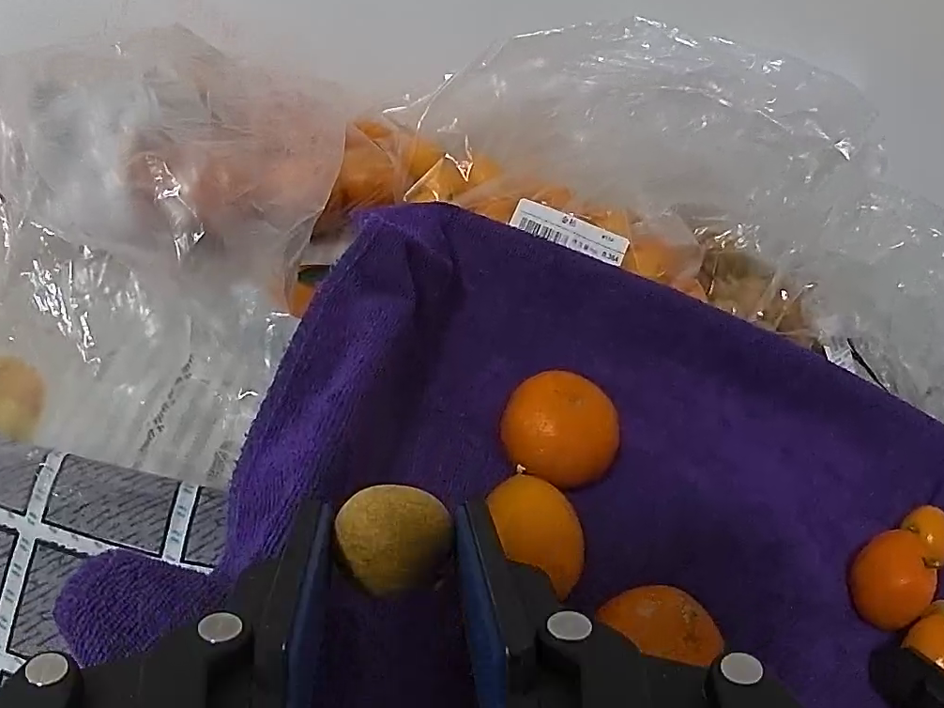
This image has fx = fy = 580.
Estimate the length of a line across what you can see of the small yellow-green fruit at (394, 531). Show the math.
True span ~ 2.3 cm
Edge pixels: (394, 484), (394, 594)
Span in the image = 594 - 484 = 110 px
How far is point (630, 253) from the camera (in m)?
0.257
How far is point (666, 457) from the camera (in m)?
0.204
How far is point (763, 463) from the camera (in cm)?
21.3
